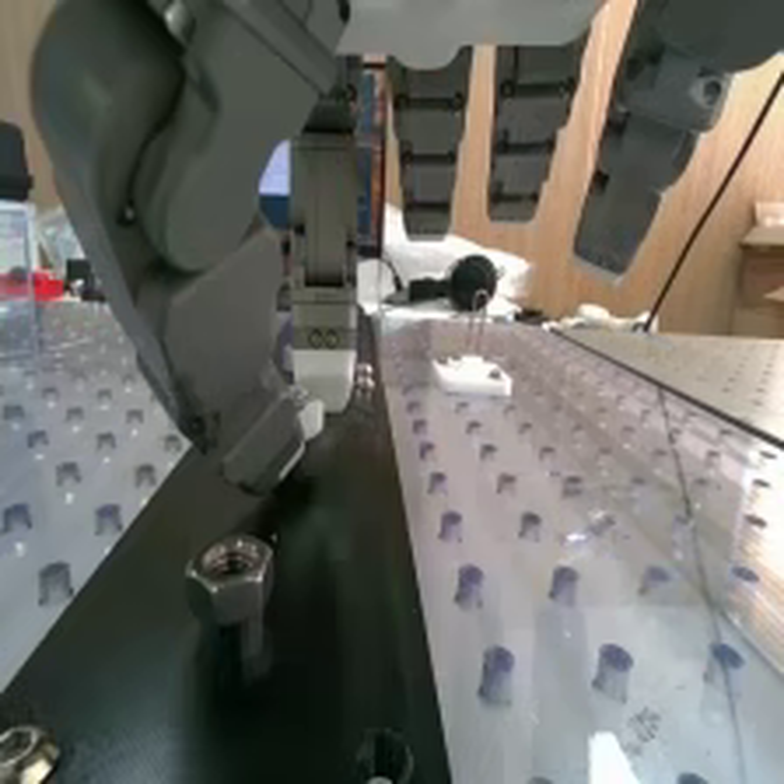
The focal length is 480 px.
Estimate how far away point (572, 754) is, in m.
0.08
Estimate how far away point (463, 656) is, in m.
0.10
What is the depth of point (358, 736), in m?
0.07
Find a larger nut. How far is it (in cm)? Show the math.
Position in the image: (229, 582)
Edges: (187, 581), (271, 581)
Span in the image = 271 − 187 = 84 px
Real span ≈ 1.3 cm
Depth = focal length × real span / span in the image = 480 × 1.3 / 84 = 7.4 cm
